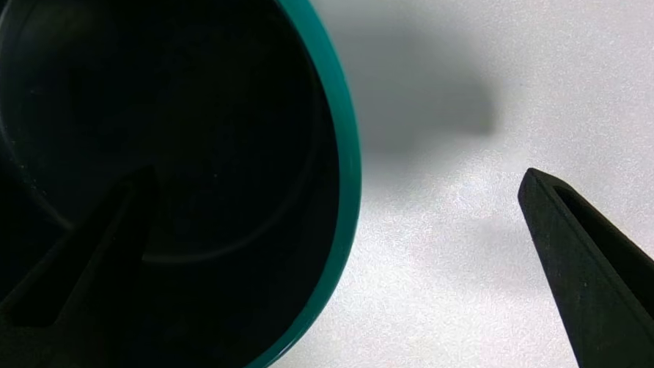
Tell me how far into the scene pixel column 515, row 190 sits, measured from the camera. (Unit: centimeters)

15.8 centimeters

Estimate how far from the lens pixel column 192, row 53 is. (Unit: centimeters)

13.5 centimeters

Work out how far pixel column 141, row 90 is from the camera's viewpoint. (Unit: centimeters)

13.9 centimeters

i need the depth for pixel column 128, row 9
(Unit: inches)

5.1 inches

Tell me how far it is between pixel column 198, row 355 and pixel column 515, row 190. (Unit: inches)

4.3 inches

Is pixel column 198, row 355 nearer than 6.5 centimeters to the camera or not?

Nope

